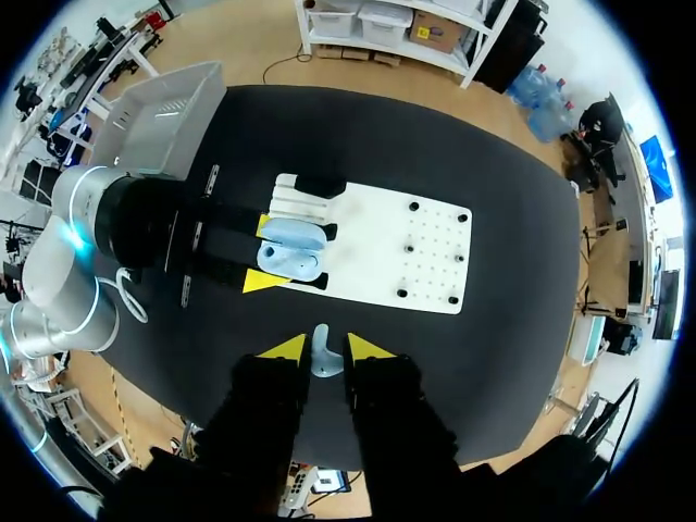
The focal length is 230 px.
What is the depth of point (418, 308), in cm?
29.6
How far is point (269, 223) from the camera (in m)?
0.16
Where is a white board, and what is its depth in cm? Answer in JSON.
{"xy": [368, 261], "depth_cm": 30.3}
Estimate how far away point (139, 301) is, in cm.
31.1
